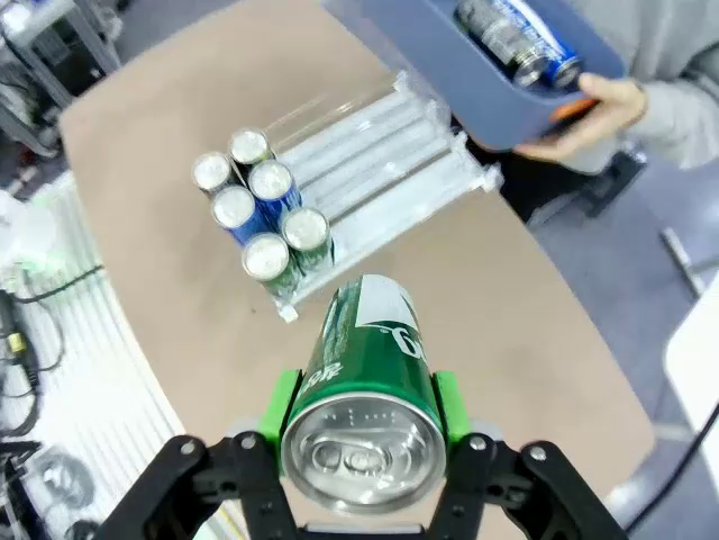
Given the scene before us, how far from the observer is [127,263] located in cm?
57.9

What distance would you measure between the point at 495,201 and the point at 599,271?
1.21 meters

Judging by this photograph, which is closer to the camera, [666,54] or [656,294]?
[666,54]

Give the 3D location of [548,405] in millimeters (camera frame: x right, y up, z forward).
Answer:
(280, -184, 531)

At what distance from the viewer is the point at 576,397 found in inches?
20.99

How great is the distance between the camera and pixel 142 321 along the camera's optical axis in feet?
1.83

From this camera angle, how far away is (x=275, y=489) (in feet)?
0.28

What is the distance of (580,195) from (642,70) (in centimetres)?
133.8

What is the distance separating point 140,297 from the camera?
0.57 meters

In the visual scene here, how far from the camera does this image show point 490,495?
97mm

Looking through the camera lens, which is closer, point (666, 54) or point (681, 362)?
point (666, 54)

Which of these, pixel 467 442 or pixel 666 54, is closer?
pixel 467 442

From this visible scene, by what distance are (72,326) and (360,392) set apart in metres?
0.83

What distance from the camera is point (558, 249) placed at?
151.8cm

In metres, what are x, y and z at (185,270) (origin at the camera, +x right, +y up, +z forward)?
(-0.262, 0.015, 0.576)

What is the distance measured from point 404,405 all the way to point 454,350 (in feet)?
1.53

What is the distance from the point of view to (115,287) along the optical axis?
0.57 meters
